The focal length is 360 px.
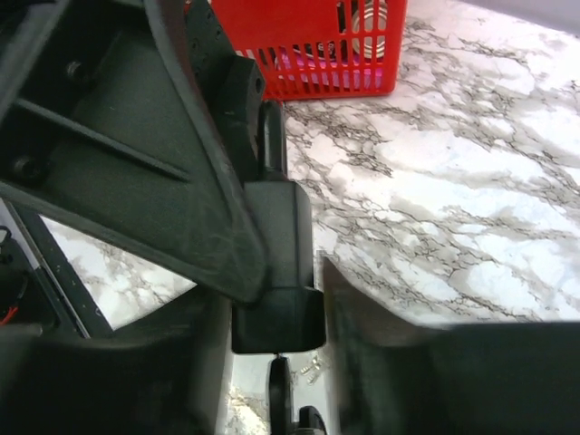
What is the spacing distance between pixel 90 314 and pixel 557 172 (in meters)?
0.597

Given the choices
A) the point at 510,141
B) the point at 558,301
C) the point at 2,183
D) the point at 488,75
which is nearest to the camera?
the point at 2,183

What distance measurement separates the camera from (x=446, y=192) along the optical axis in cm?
42.0

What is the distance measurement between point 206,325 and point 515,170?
43.7 cm

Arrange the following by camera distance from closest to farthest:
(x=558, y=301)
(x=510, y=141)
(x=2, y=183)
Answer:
(x=2, y=183) < (x=558, y=301) < (x=510, y=141)

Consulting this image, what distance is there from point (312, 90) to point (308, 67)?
0.044 meters

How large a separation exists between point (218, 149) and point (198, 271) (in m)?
0.033

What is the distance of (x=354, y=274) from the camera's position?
0.401m

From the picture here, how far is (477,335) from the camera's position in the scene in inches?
1.31

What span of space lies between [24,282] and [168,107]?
0.538 metres

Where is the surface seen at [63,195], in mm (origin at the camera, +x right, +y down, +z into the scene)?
(-65, -7, 100)

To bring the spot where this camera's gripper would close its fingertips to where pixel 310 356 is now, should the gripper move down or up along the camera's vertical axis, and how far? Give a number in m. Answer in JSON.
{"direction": "down", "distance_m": 0.124}

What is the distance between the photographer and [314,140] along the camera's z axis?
503 mm

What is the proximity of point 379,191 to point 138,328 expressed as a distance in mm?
394

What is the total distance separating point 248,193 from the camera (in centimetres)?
10.3

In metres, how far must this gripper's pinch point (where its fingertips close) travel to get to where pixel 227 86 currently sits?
0.093

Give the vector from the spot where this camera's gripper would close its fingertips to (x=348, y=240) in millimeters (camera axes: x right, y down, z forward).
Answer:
(72, 5, 273)

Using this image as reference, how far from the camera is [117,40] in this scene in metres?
0.107

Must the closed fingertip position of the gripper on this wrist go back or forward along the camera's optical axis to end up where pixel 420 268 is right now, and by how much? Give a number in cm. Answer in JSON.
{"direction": "forward", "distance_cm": 23.8}

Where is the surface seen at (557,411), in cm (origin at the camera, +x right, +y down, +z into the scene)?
(2.2, 1.6, 2.9)

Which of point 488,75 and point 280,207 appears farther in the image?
point 488,75

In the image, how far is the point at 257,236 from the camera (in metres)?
0.092

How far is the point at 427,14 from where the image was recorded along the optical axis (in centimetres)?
57.0

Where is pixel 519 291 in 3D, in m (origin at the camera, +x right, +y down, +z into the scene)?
(0.228, 0.072, 0.353)

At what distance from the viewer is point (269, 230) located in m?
0.100

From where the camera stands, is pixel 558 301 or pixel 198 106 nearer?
pixel 198 106
